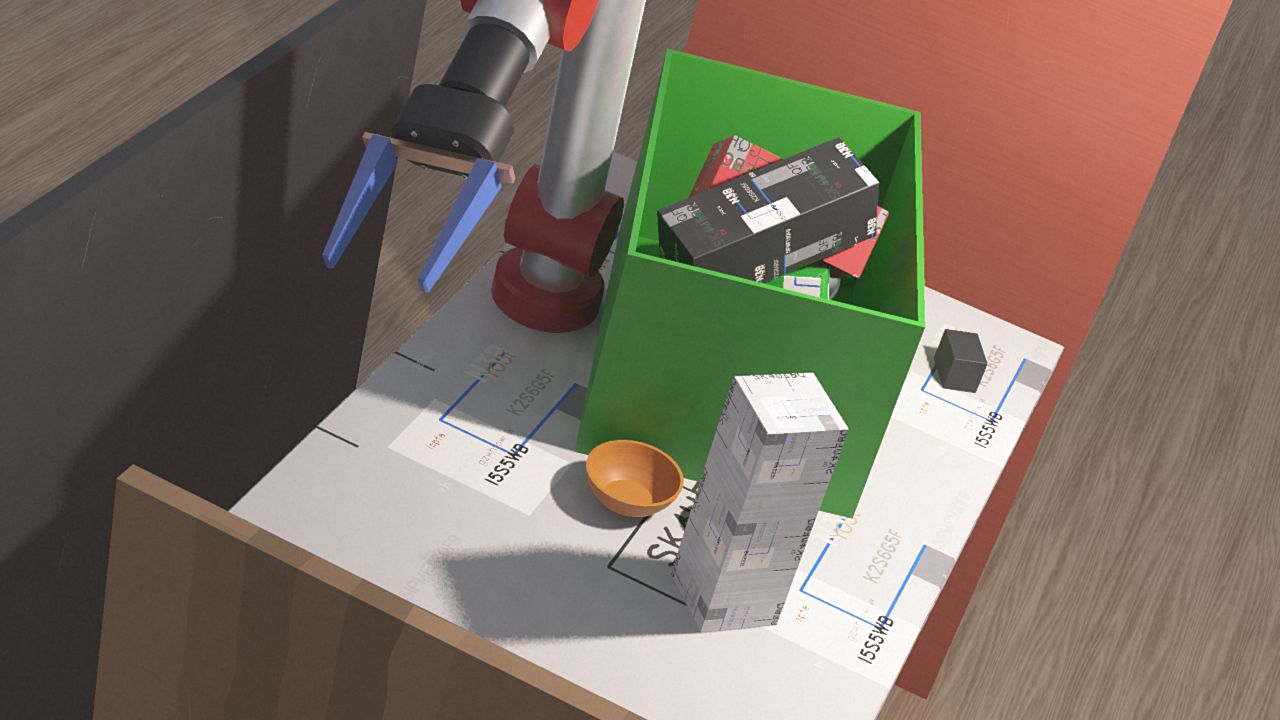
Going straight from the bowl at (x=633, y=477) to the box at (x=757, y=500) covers 0.24 metres.
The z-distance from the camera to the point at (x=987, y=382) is 2.12 metres.
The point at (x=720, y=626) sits 1.73 metres from the camera.
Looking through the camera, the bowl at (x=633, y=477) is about 1.86 metres away.
